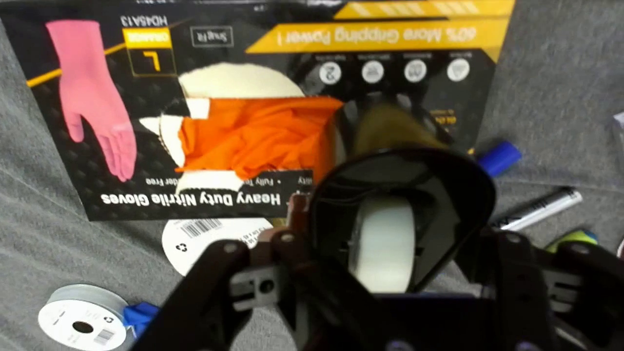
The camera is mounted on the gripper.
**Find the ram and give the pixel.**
I can't spot any ram.

